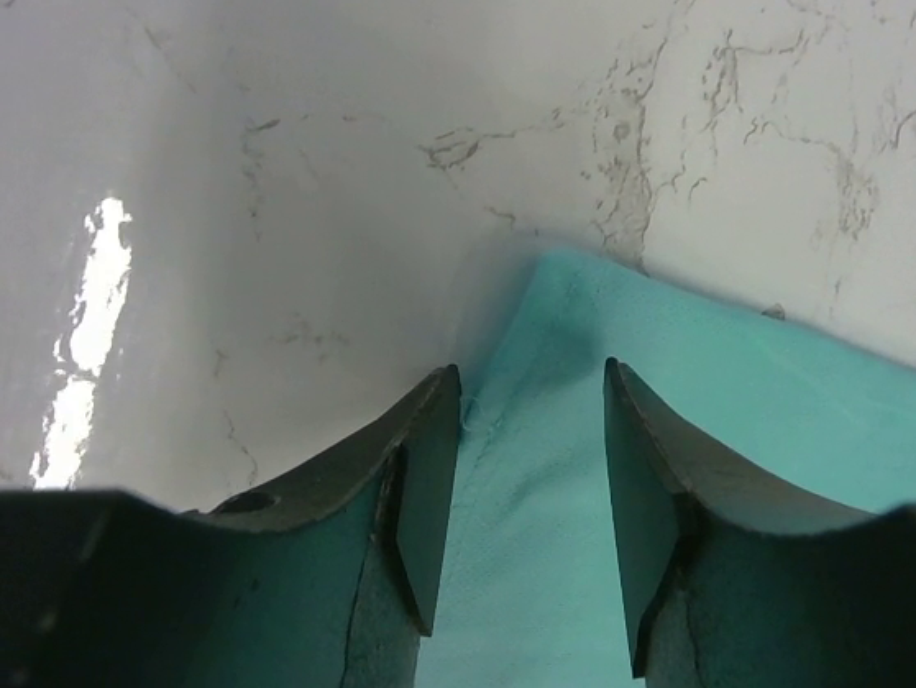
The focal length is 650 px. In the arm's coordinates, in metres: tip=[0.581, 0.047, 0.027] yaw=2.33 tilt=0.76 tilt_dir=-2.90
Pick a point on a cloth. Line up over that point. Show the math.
Cloth: pixel (874, 434)
Where the gripper would land: (510, 365)
Offset right in the image ≈ 0.143 m
Offset up in the image ≈ -0.049 m
Image right, in the arm's axes = (cos(yaw), sin(yaw)) = (cos(2.33), sin(2.33)) = (-0.688, 0.725)
Image up, in the arm's axes = (-sin(yaw), cos(yaw)) = (-0.725, -0.688)
Move = offset right × image right + offset up × image up = 0.143 × (-0.688, 0.725) + (-0.049) × (-0.725, -0.688) = (-0.063, 0.137) m
Goal = tip + move = (0.581, 0.047) + (-0.063, 0.137) = (0.518, 0.184) m
Length of the move = √((-0.063)² + 0.137²) = 0.151 m
Lined up before moving (within 0.02 m)? 0.151 ≥ 0.02, so no
